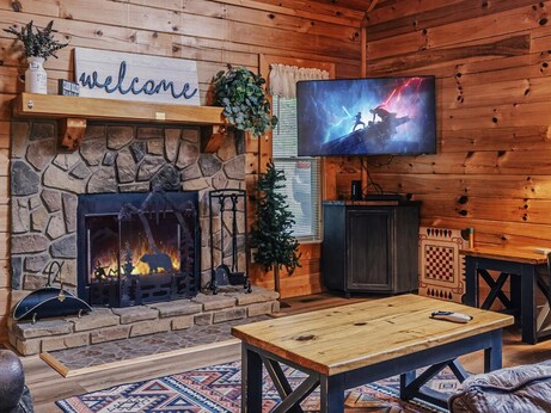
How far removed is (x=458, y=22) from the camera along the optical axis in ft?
17.4

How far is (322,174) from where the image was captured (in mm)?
5889

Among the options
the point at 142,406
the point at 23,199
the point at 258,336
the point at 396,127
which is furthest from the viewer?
the point at 396,127

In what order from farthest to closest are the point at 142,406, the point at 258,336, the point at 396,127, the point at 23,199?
the point at 396,127
the point at 23,199
the point at 142,406
the point at 258,336

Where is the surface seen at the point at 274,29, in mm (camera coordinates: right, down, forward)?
(-11, -1606, 5449)

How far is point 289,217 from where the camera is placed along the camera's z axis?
551cm

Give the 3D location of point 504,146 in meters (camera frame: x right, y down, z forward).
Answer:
(1.88, -0.49, 4.94)

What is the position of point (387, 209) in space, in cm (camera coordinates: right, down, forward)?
(101, 3, 543)

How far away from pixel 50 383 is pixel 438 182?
366 cm

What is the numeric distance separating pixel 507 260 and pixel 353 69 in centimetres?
265

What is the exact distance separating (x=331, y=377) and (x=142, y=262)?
270 centimetres

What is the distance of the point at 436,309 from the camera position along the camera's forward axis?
300 centimetres

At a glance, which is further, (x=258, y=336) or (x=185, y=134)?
(x=185, y=134)

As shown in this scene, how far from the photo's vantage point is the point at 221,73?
16.4 ft

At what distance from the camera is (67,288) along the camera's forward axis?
14.2 ft

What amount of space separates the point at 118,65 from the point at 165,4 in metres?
0.67

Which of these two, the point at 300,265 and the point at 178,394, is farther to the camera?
the point at 300,265

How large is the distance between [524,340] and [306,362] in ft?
8.41

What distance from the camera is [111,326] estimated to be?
412cm

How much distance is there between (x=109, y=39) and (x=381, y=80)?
94.4 inches

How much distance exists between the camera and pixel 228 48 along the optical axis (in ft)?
16.9

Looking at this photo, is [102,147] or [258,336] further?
[102,147]

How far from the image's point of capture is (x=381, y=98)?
5.45 metres
